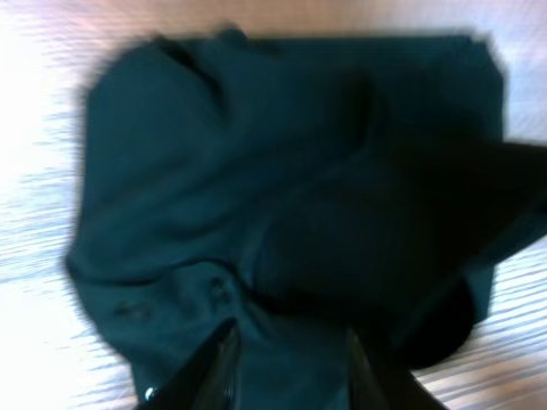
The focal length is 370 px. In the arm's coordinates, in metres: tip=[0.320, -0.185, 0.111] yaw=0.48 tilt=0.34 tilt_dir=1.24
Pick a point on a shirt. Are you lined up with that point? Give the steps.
Shirt: pixel (272, 171)
Spot straight below the gripper: (241, 218)
Error right in the picture ~ 0.018 m
Error up in the picture ~ 0.027 m
Picture right, in the arm's axes = (cos(yaw), sin(yaw)) = (cos(0.48), sin(0.48)) = (0.887, 0.462)
Picture up, in the arm's axes = (-sin(yaw), cos(yaw)) = (-0.462, 0.887)
Move = error right * picture right + error up * picture up = 0.018 * (0.887, 0.462) + 0.027 * (-0.462, 0.887) = (0.003, 0.032) m
Goal = tip + move = (0.320, -0.185) + (0.003, 0.032) = (0.323, -0.153) m
Distance to move = sqrt(0.003**2 + 0.032**2) = 0.032 m
Lined up (within 0.02 m)? 0.032 >= 0.02, so no
